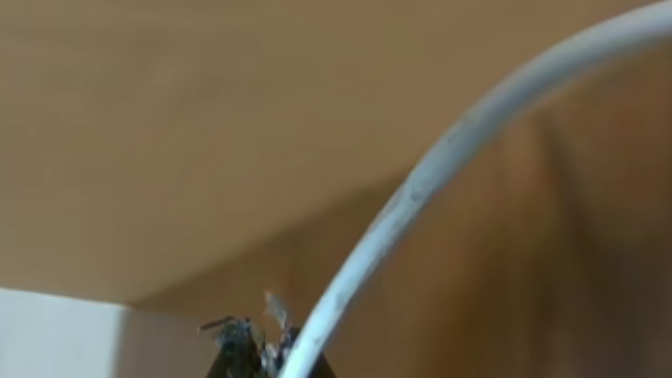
the spot at pixel (x=545, y=293) depth (from camera) (centimeters) = 27.0
which nearer the spot at pixel (x=640, y=332) or the spot at pixel (x=448, y=204) = spot at pixel (x=640, y=332)
distance camera to the spot at pixel (x=148, y=97) (centimeters) = 29.7
the spot at pixel (x=281, y=161) or the spot at pixel (x=109, y=299) nearer camera = spot at pixel (x=281, y=161)
the spot at pixel (x=446, y=119) z-depth (centimeters) = 32.1
the spot at pixel (x=448, y=204) / the spot at pixel (x=446, y=119) distance (centimeters) = 4.3
